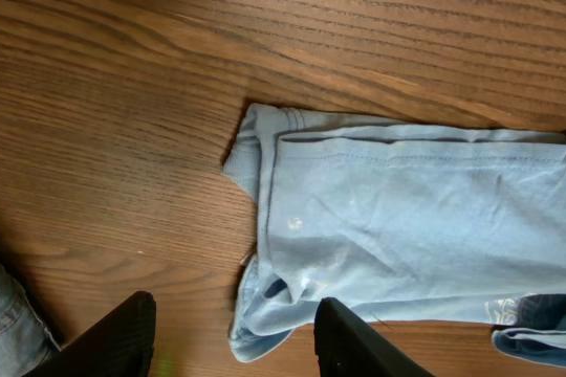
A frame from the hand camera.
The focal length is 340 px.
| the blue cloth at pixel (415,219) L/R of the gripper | right |
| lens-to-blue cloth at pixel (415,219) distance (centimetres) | 22.8 |
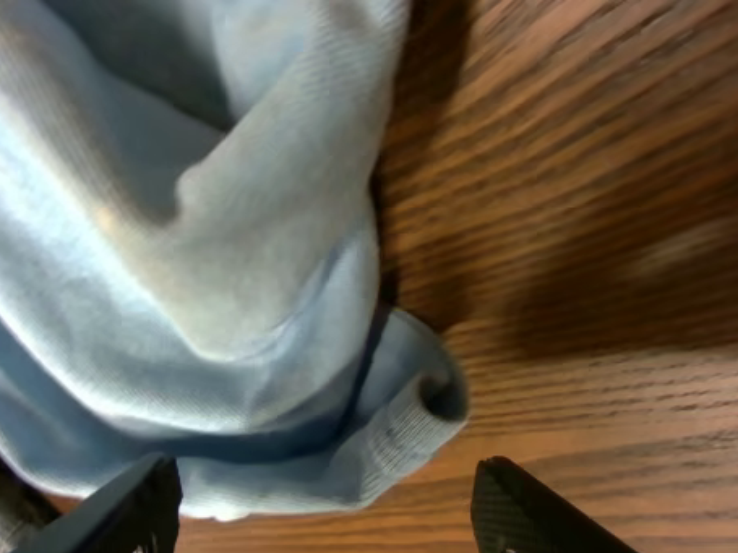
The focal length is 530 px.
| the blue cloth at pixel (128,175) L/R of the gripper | left |
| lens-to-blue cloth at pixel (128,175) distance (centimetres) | 9.1 |
